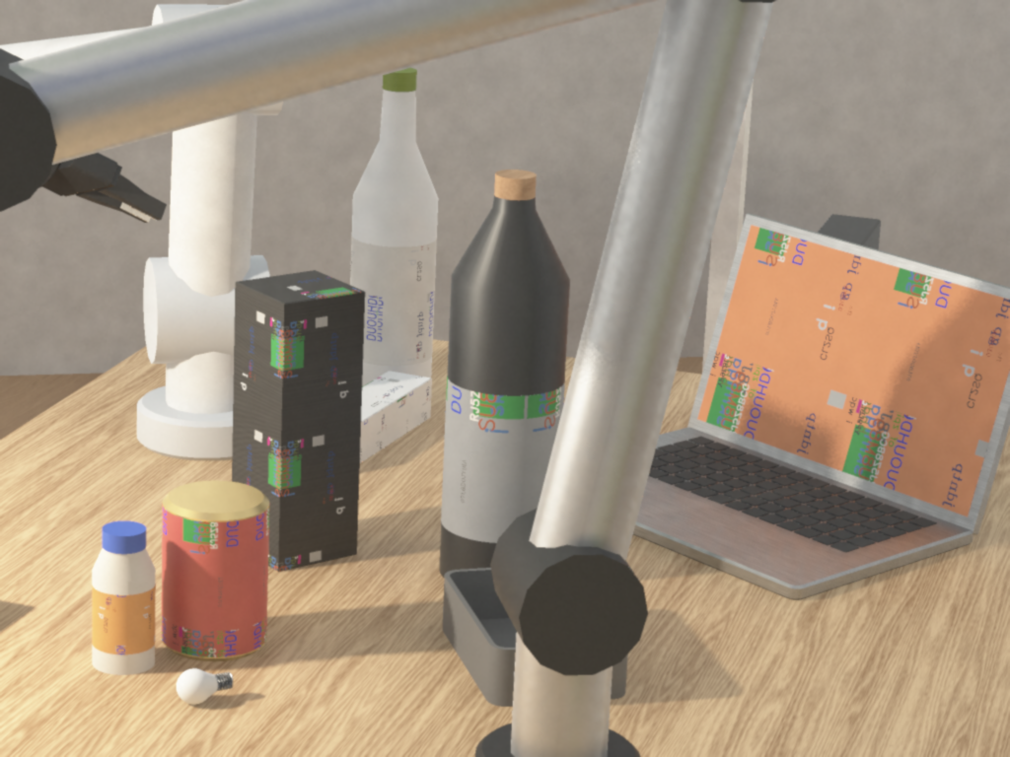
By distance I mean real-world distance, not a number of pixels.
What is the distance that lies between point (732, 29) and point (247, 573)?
0.561 m

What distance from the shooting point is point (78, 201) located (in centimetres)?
487.1

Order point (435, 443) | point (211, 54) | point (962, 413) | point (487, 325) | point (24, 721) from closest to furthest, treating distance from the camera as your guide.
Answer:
point (211, 54)
point (24, 721)
point (487, 325)
point (962, 413)
point (435, 443)

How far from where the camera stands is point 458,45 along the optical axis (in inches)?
61.43

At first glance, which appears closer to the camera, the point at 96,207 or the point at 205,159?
the point at 205,159

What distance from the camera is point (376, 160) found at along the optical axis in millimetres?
2424

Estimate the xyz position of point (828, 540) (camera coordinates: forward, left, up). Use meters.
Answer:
(2.158, -0.254, -0.127)

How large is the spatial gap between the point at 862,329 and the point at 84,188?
75.9 cm

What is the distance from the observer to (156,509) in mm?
2194

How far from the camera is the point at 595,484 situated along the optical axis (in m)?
1.634

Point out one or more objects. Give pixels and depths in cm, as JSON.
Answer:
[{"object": "box", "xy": [300, 410], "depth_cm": 204.7}, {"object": "bottle", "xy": [396, 241], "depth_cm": 242.2}]

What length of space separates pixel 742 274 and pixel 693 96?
0.831 metres

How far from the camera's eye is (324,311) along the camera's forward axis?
2.036 meters

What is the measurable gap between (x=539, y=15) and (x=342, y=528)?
0.649 meters

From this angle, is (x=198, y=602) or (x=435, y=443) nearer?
(x=198, y=602)

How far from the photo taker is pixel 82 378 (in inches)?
194.37

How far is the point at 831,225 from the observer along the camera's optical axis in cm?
490.5

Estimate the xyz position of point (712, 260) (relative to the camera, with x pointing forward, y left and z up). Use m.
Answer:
(3.828, -0.289, 0.164)
